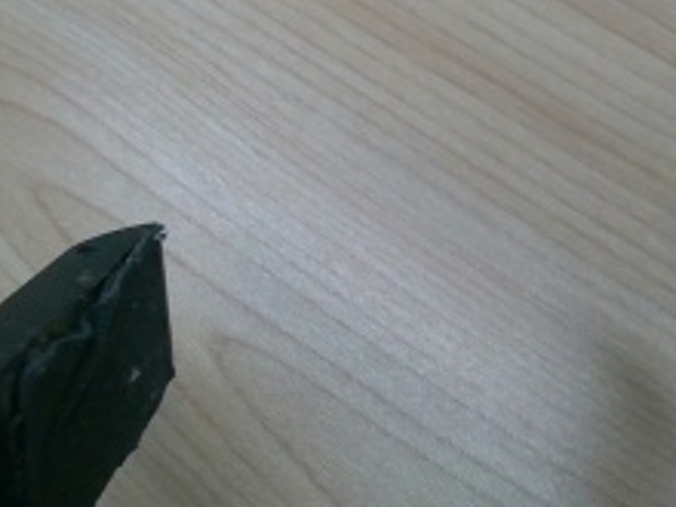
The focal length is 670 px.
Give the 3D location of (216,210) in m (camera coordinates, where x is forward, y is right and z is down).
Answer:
(0.135, -0.024, -0.009)

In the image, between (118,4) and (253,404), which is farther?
(118,4)

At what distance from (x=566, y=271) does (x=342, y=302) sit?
43 mm

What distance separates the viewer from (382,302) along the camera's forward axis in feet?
0.41

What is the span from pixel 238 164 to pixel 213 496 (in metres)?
0.06

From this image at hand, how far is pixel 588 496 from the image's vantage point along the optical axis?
0.11 meters

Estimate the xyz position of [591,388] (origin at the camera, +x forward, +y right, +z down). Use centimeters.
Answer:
(11.7, 4.5, 2.4)

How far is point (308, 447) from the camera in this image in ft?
0.38

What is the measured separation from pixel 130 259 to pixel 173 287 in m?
0.05

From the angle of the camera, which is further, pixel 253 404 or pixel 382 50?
pixel 382 50

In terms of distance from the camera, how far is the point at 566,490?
0.11 metres

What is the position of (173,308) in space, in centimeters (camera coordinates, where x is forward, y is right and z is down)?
(12.8, -3.0, 1.0)

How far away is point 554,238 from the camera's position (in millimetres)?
127

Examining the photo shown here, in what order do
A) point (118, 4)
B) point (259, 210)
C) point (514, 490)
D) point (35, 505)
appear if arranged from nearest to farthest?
1. point (35, 505)
2. point (514, 490)
3. point (259, 210)
4. point (118, 4)

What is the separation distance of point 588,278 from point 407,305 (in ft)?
0.11

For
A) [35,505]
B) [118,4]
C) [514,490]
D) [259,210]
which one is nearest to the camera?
[35,505]

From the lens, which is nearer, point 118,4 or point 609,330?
point 609,330

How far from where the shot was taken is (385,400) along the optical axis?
0.12 m

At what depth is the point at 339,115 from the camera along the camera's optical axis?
5.58 inches

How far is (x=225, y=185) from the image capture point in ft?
0.45

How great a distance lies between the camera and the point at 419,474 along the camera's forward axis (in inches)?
4.49

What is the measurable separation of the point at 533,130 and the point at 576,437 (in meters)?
0.06

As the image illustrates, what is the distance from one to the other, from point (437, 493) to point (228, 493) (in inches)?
1.37
